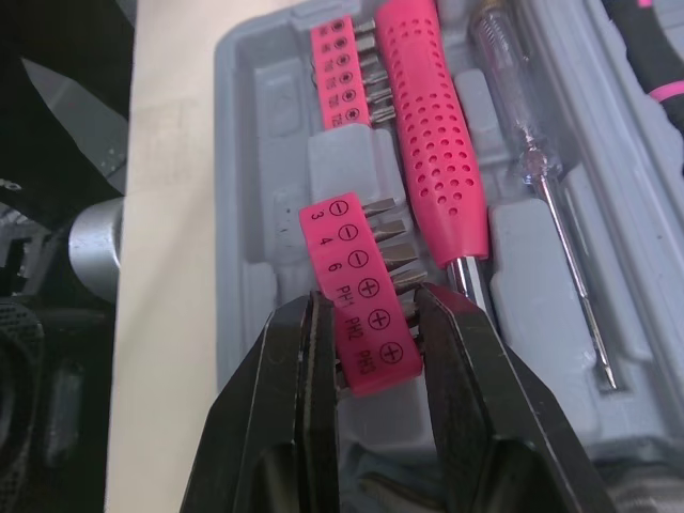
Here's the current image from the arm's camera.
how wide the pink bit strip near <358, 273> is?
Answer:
1.5 centimeters
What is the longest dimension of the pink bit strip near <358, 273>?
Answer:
4.8 centimeters
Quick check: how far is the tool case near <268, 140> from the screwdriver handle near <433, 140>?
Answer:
6.5 centimeters
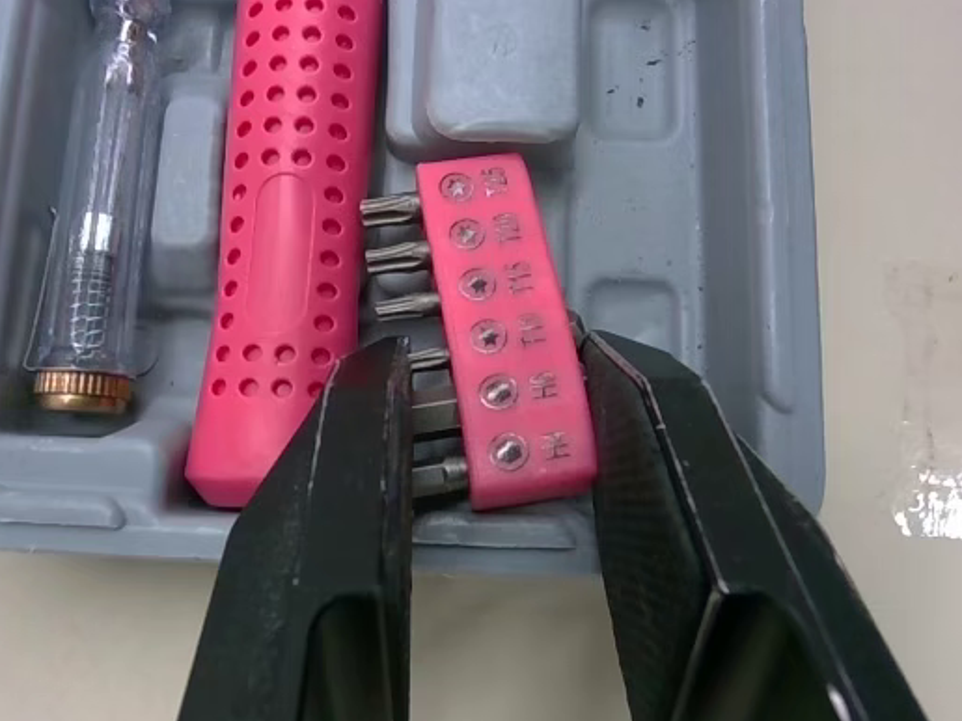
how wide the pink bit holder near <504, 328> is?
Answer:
1.6 centimeters
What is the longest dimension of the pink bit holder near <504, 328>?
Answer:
4.8 centimeters
